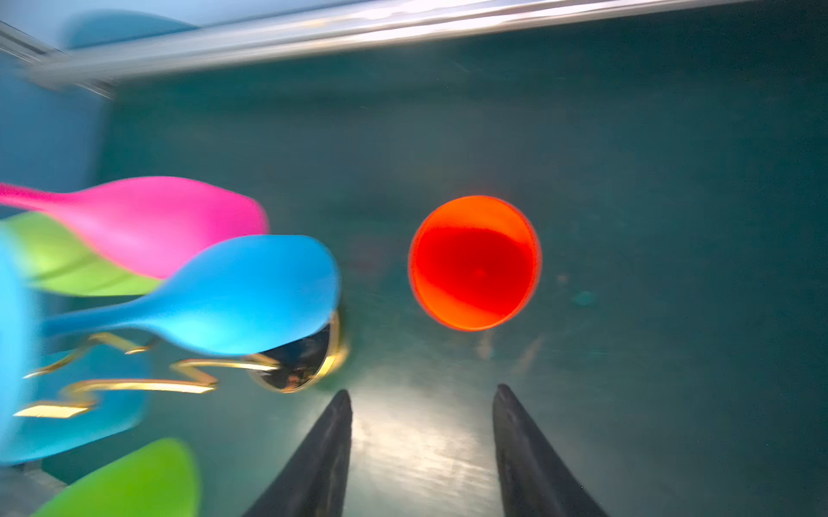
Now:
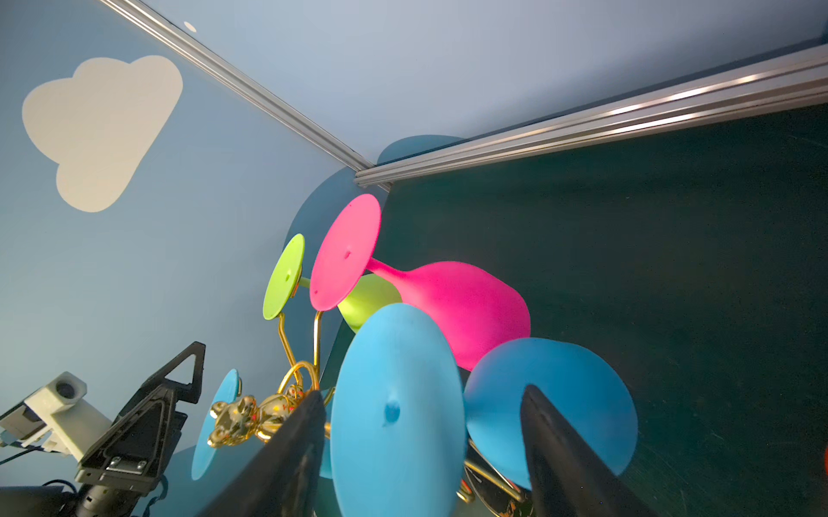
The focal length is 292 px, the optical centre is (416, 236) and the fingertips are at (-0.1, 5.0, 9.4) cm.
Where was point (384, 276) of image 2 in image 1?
[23, 202]
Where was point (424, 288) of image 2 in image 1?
[100, 208]
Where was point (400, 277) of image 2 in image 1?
[57, 201]
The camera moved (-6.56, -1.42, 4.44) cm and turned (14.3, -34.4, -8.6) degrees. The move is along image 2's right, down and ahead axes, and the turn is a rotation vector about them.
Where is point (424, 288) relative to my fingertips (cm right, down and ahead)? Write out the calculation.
Match in image 1: (100, 208)
Lens distortion: small
Without the rotation = (100, 208) rotated by (-14.3, 34.4, 8.6) degrees = (350, 258)
Parallax in x = 350 - 424 = -74 px
Pixels from centre = 350 - 416 = -66 px
Depth = (focal length × move right - pixels from centre × move ahead) / parallax = (292 × (-6.56) - (-66) × 4.44) / (-74) = (-1915.52 - (-293.04)) / (-74) = -1622.48 / (-74) = 21.9 cm
Right of the camera ≈ 0.6 cm
Down from the camera ≈ 3.7 cm
Offset = (right, down, depth) - fingertips = (0.6, 3.7, 21.9) - (-0.1, 5.0, 9.4) = (0.7, -1.3, 12.5) cm
Between the fingers? no
